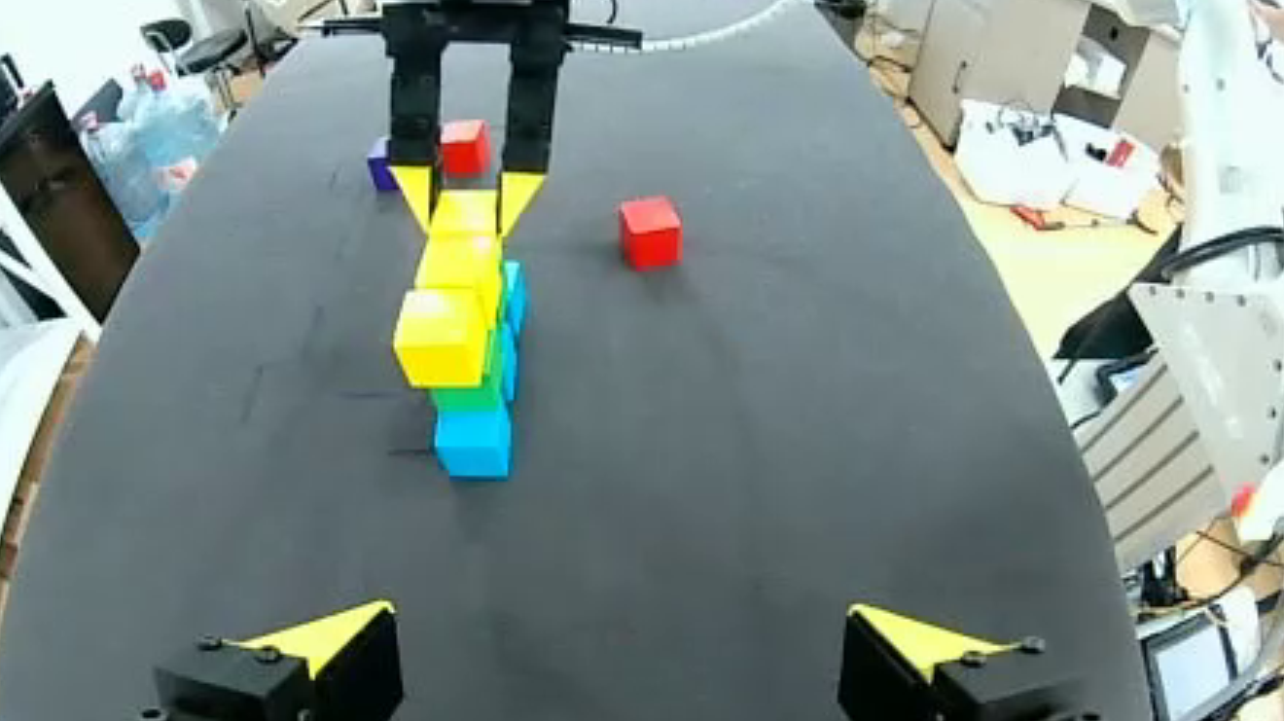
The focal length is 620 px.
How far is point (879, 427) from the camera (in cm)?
31.1
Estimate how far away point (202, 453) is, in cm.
30.2
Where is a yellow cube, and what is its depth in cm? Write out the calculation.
Location: (445, 331)
Edges: (440, 290), (440, 386)
Size in pixels = 386 - 290 = 96 px
Physical size ≈ 4.0 cm
Depth = focal length * physical size / size in pixels = 620 * 4.0 / 96 = 25.8 cm
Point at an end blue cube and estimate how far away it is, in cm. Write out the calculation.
Location: (468, 436)
Edges: (436, 443), (509, 443)
Size in pixels = 509 - 436 = 73 px
Physical size ≈ 3.4 cm
Depth = focal length * physical size / size in pixels = 620 * 3.4 / 73 = 28.9 cm
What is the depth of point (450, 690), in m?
0.238
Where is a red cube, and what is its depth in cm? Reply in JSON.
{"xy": [652, 223], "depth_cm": 36.0}
